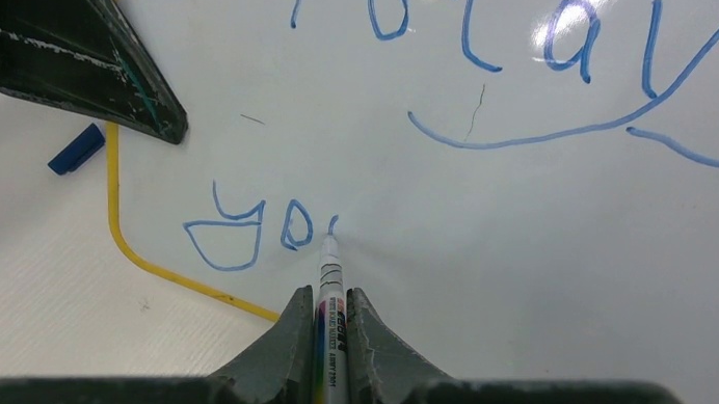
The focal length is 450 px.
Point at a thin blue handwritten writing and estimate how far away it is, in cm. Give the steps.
Position in the image: (596, 23)
Edges: (547, 33), (593, 42)
Apparent size = sqrt((593 - 547)^2 + (42 - 33)^2) = 47 px
Real size ≈ 1.6 cm
Depth = focal length * real size / apparent size = 450 * 1.6 / 47 = 15.3 cm
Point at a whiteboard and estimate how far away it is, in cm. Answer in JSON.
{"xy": [530, 139], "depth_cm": 17.7}
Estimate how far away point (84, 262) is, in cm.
28.3
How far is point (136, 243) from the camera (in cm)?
25.6
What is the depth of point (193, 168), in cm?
22.2
